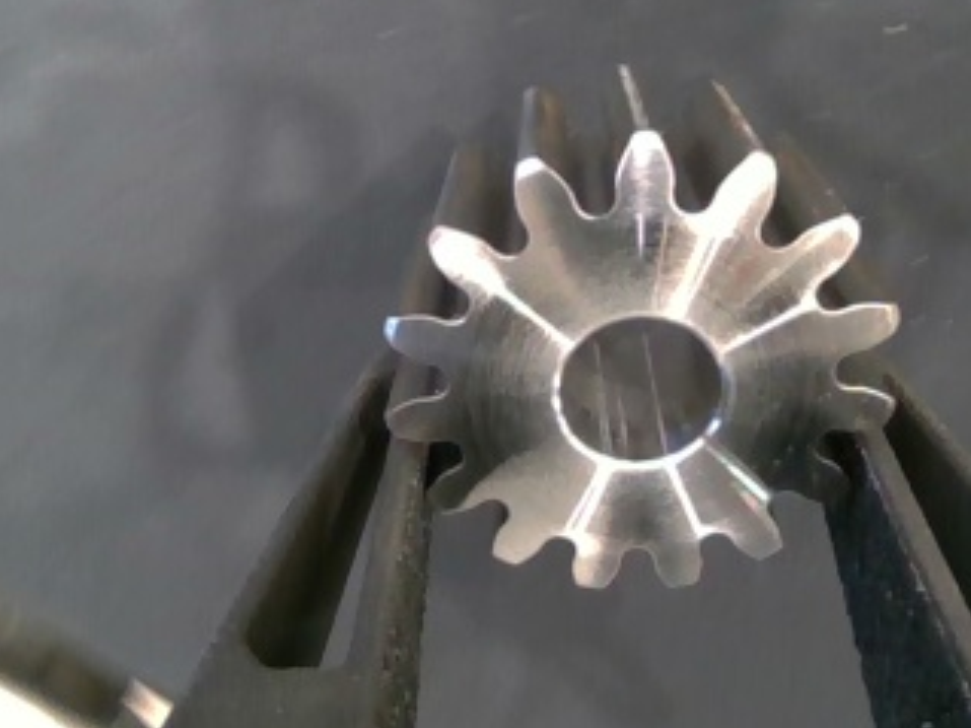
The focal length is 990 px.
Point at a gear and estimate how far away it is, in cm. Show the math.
Location: (652, 272)
Opposite edges: (428, 364), (869, 349)
Size in the image = √((869 − 428)² + (364 − 349)²) = 441 px
Real size ≈ 4.2 cm
Distance = focal length × real size / size in the image = 990 × 4.2 / 441 = 9.4 cm
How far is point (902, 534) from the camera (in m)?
0.085
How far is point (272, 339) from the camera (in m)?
0.170
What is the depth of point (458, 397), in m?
0.095
